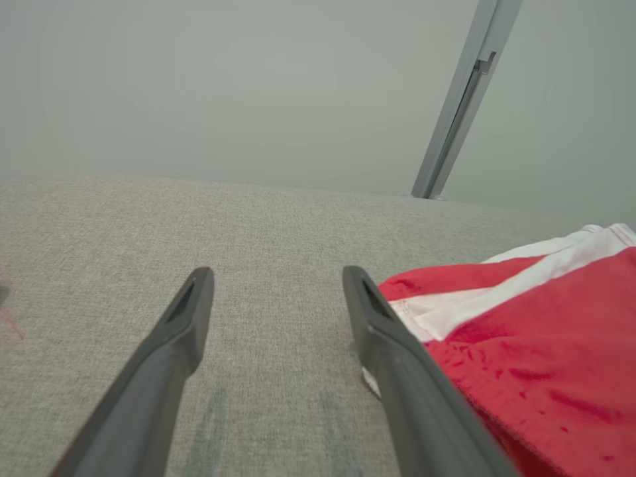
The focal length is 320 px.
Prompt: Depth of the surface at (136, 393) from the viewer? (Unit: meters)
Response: Close to 0.060 meters.

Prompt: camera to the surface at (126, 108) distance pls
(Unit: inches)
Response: It's about 21.0 inches away.

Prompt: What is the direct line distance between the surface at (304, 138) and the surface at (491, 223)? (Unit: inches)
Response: It comes to 14.6 inches.

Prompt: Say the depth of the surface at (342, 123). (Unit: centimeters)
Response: It's about 59.3 centimeters away.

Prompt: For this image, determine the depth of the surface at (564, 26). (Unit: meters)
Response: Somewhere near 0.548 meters.

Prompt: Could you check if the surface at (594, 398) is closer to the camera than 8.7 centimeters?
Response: No

